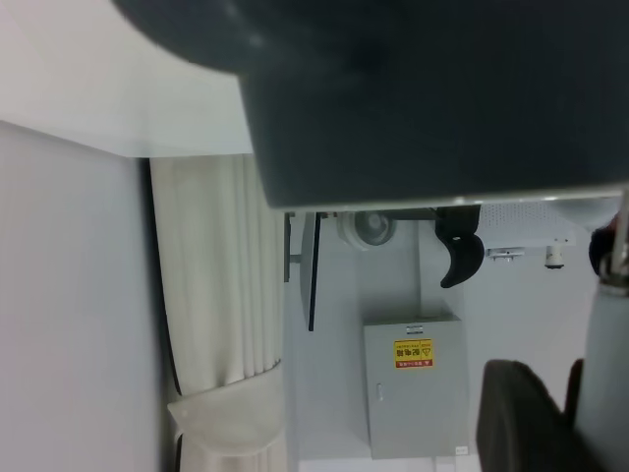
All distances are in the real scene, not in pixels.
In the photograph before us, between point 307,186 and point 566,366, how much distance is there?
12.346 ft

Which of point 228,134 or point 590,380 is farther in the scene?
point 228,134

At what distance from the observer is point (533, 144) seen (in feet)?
0.265

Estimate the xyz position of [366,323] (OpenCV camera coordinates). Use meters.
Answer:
(0.336, 0.484, 3.531)

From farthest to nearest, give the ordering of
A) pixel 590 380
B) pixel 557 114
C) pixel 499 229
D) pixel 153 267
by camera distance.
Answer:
pixel 499 229 → pixel 153 267 → pixel 590 380 → pixel 557 114

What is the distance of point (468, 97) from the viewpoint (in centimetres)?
8.0

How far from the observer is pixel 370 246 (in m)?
3.356

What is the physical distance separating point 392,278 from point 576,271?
1.045 m

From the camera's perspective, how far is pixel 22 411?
48.8cm

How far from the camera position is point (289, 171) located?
0.093 meters

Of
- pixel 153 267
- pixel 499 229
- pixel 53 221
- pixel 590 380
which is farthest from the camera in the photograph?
pixel 499 229

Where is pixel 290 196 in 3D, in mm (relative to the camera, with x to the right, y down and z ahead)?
(-3, -7, 95)

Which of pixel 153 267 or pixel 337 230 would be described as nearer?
pixel 153 267

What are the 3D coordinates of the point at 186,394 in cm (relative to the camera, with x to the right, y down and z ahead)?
(-17.2, 21.5, 84.1)

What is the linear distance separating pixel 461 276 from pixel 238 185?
2.571m

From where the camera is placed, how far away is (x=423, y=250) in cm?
348.6

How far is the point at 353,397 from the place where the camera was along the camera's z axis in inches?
140.11

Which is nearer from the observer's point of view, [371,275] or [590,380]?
[590,380]

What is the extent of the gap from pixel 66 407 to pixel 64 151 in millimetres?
243

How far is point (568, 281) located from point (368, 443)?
1504mm

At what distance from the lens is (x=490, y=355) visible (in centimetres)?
349.8

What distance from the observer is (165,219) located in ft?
2.655

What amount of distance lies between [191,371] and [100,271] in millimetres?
238
